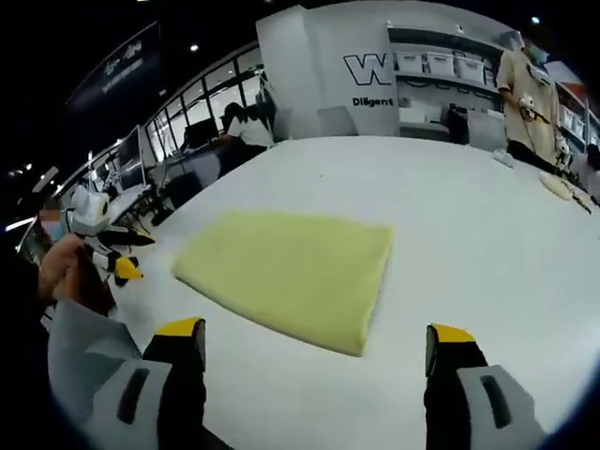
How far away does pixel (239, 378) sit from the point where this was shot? 6.5 inches
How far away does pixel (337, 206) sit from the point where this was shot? 15.8 inches
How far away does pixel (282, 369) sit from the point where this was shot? 6.7 inches
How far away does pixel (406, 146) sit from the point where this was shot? 27.8 inches
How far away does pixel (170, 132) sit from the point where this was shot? 152.8 inches
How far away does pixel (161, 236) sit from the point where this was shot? 18.2 inches
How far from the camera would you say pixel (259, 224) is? 15.6 inches
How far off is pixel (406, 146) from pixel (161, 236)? 37.6 inches
